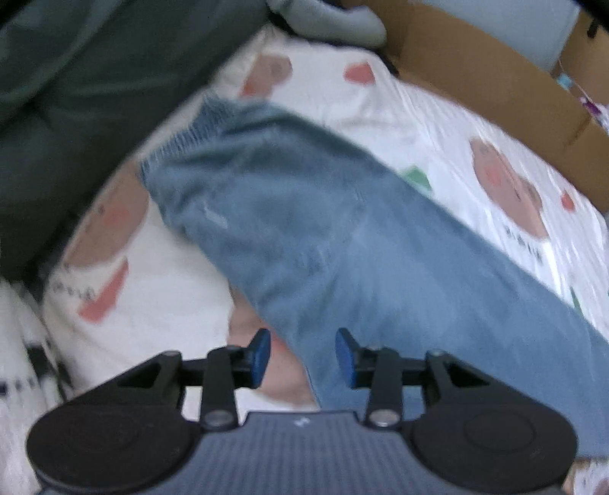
Question: I want to know how far the spot at pixel (83,275) is from the camera. Reply in plain English.
Answer: Measured from the camera, the spot at pixel (83,275) is 290 mm away.

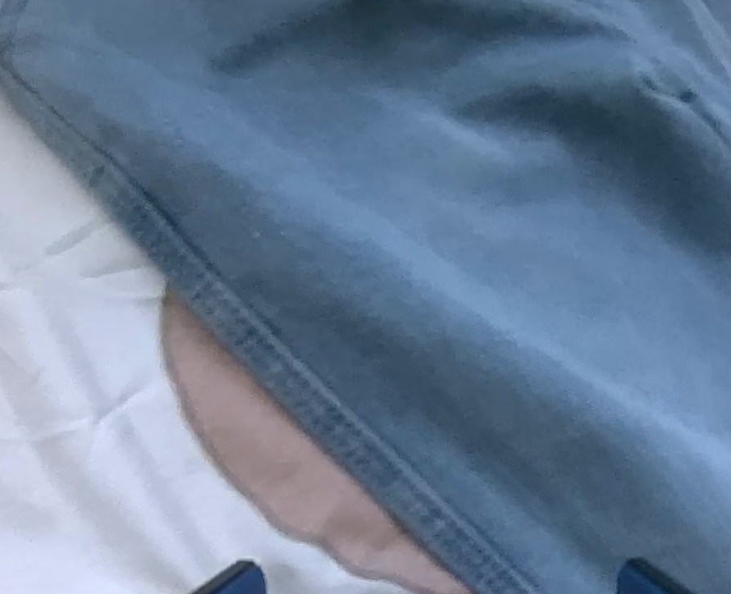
Question: I want to know how far the spot at pixel (719,386) is from the camera. Reply in plain English.
Answer: Measured from the camera, the spot at pixel (719,386) is 225 mm away.

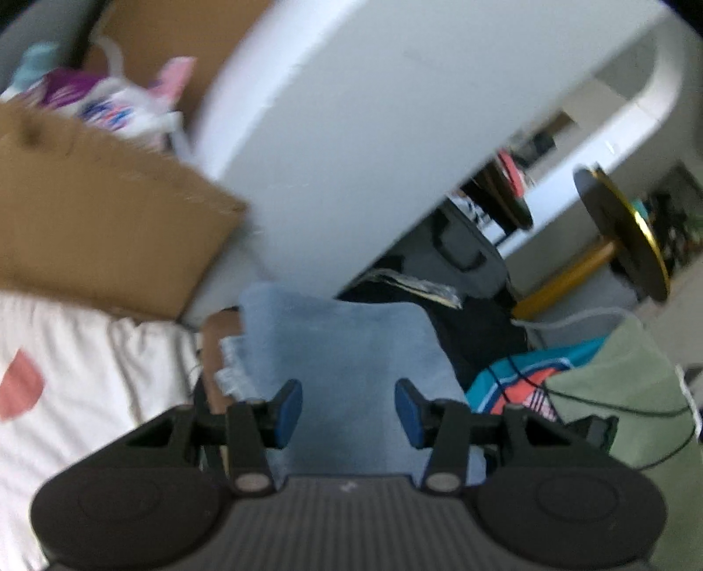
Question: I want to know how far the spot at pixel (534,146) is from the camera. Reply in plain English.
Answer: Measured from the camera, the spot at pixel (534,146) is 2374 mm away.

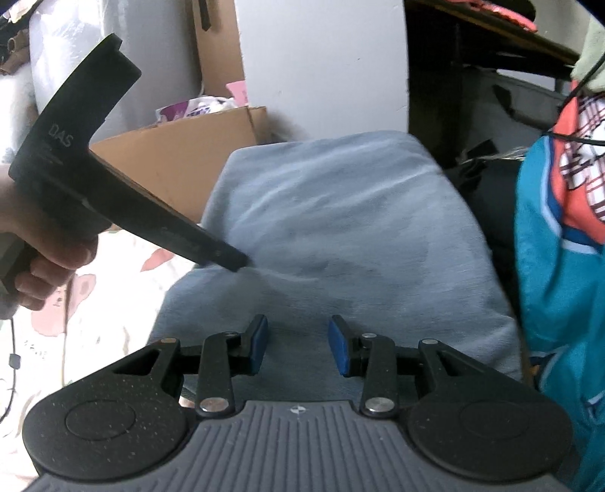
Question: I want to know how far the spot at pixel (107,453) is from the camera. Reply in plain English.
Answer: Measured from the camera, the spot at pixel (107,453) is 33 mm away.

